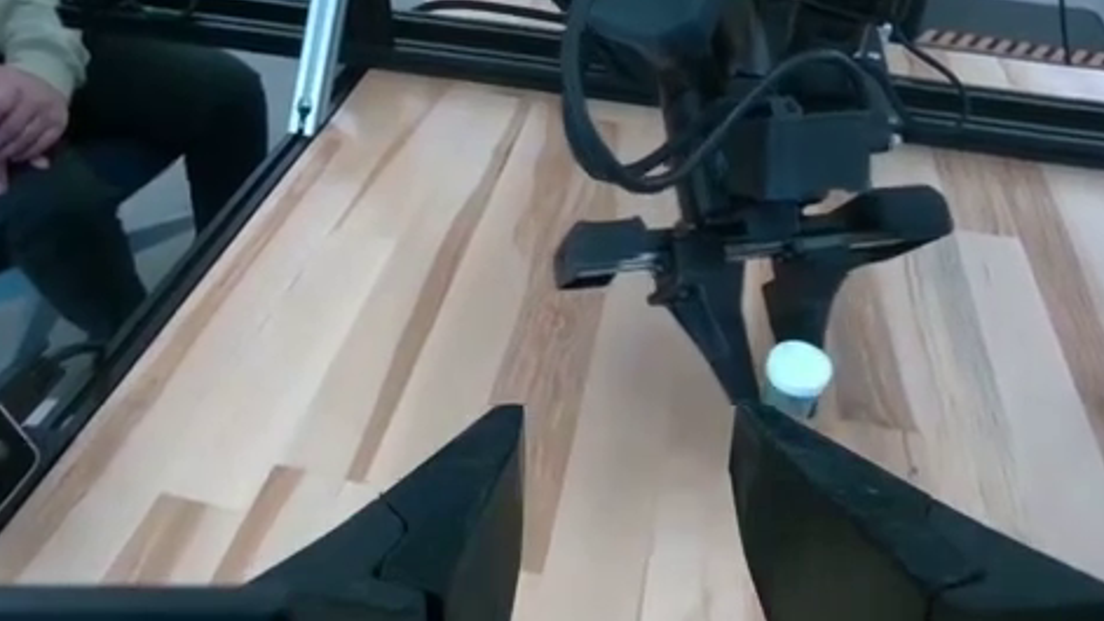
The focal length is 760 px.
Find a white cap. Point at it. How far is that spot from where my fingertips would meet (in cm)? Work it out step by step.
Where the fingertips would meet: pixel (636, 436), depth ~ 10.9 cm
White cap: pixel (798, 364), depth ~ 33.0 cm
Forward = object depth - fingertip depth = 33.0 - 10.9 = 22.1 cm
Right of the fingertips ~ 9.2 cm
Down from the fingertips ~ 0.7 cm
Distance = sqrt(forward**2 + right**2 + down**2) = sqrt(22.1**2 + 9.2**2 + 0.7**2) = 23.9 cm
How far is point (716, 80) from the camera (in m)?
0.332
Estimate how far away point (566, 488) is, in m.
0.355
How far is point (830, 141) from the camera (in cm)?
29.9
